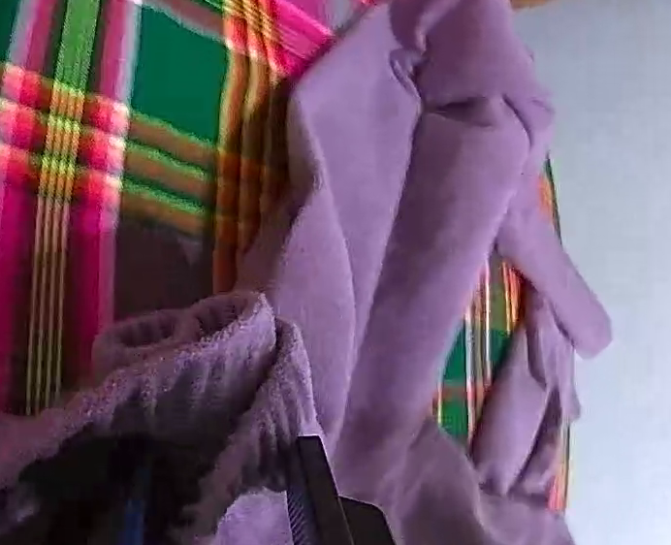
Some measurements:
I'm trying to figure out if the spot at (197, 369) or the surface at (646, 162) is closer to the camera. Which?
spot at (197, 369)

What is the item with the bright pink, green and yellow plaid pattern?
It is a piece of plaid fabric spread out as a covering.

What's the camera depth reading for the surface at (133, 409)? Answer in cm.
10.7

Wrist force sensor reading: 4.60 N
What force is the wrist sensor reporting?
The wrist sensor is reporting a force of 4.60 N.

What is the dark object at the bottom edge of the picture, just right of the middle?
part of the gripper

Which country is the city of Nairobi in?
Nairobi is in Kenya.

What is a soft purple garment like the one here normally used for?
It is normally worn on the body for warmth and comfort.

